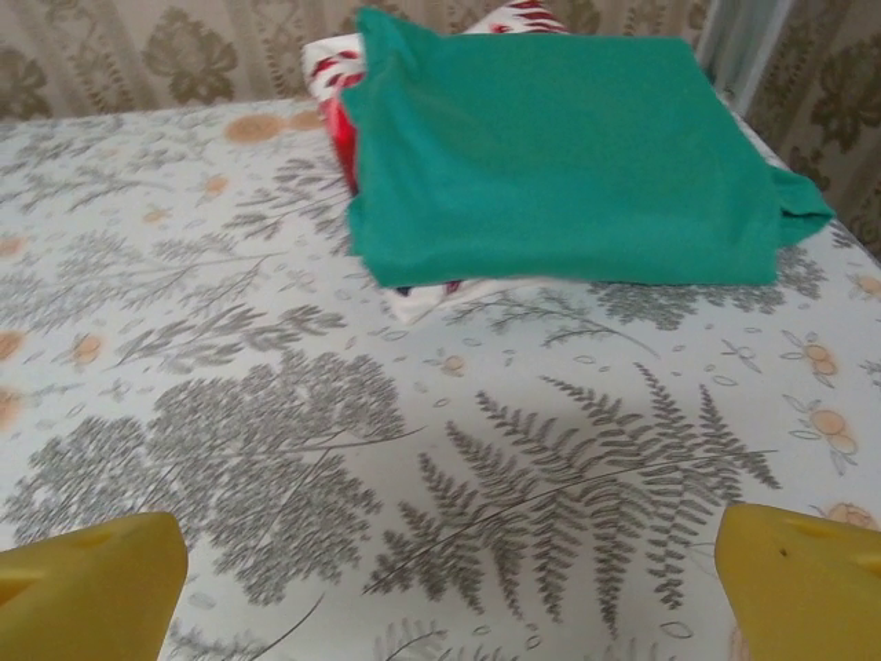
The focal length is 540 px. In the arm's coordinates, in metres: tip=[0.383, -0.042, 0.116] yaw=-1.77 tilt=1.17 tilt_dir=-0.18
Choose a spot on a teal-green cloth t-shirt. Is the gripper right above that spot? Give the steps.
Teal-green cloth t-shirt: at (521, 154)
Spot straight below the gripper: (461, 655)
Gap right in the image ≈ 0.034 m
Gap up in the image ≈ 0.184 m
Image right, in the arm's axes = (cos(yaw), sin(yaw)) = (cos(-1.77), sin(-1.77)) = (-0.198, -0.980)
Image up, in the arm's axes = (-sin(yaw), cos(yaw)) = (0.980, -0.198)
Move = gap right * image right + gap up * image up = 0.034 * (-0.198, -0.980) + 0.184 * (0.980, -0.198) = (0.174, -0.070) m
Target = tip + move = (0.383, -0.042) + (0.174, -0.070) = (0.557, -0.112) m
Distance to move = sqrt(0.174^2 + (-0.070)^2) = 0.188 m
Lined up (within 0.02 m)? 0.188 >= 0.02, so no
